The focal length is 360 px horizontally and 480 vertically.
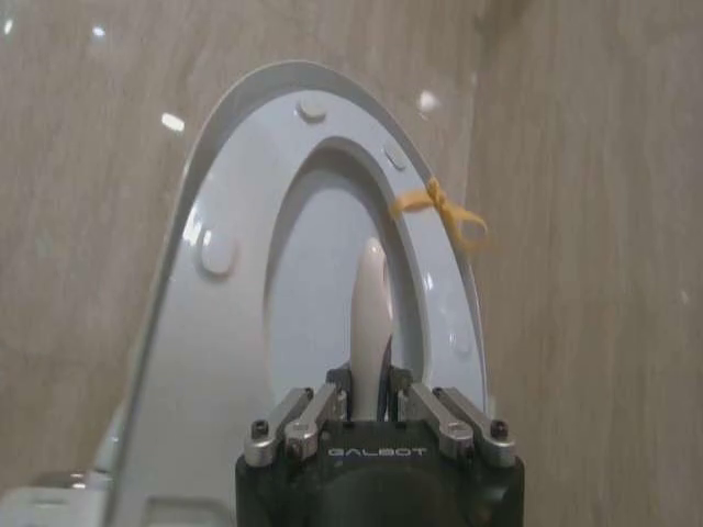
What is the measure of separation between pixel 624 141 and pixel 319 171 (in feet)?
2.049

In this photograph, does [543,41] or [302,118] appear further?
[543,41]

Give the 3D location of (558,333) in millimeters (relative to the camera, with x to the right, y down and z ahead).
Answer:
(410, 91, 712)

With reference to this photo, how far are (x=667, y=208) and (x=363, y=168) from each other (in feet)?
1.735

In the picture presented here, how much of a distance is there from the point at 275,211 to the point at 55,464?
1.388 feet

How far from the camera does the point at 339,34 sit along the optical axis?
850 millimetres

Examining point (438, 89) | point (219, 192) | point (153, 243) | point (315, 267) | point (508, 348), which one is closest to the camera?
point (219, 192)

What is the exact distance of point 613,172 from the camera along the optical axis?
2.274 ft

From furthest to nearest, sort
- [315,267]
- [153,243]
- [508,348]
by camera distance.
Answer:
[508,348]
[153,243]
[315,267]

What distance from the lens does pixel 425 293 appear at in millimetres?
448

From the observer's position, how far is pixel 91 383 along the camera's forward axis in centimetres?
51.8

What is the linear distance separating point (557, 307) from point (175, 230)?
2.335 ft

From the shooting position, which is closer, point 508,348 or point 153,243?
point 153,243

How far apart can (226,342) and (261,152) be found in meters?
0.170

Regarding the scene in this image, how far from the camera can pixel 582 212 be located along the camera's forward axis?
2.392ft

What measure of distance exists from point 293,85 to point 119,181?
1.071 feet

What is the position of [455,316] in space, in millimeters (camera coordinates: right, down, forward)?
(128, 42, 452)

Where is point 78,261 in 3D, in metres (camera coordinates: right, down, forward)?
(-0.413, -0.013, 0.532)

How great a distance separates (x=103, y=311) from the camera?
0.538m

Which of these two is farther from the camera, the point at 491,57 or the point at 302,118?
the point at 491,57

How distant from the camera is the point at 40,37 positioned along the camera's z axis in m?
0.550

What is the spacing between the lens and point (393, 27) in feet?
3.077

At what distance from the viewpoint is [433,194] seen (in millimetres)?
511
